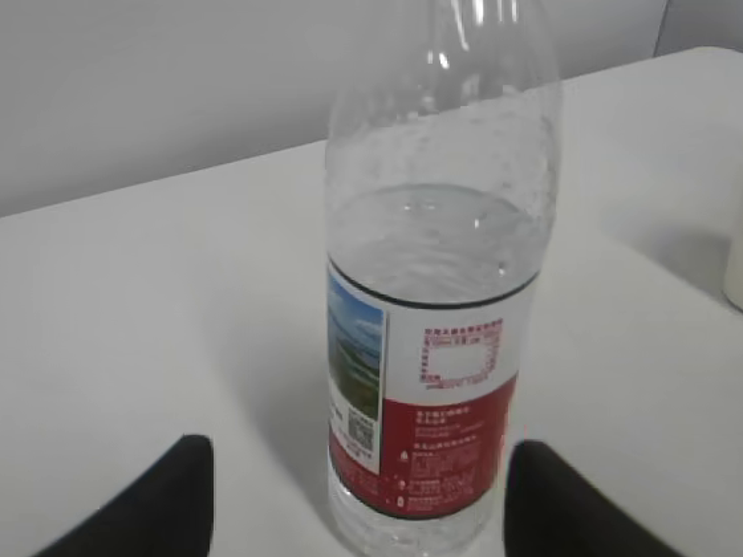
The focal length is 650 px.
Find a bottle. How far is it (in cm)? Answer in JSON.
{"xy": [400, 206], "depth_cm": 15.7}
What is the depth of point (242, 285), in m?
0.380
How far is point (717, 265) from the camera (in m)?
0.393
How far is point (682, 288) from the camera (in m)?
0.375
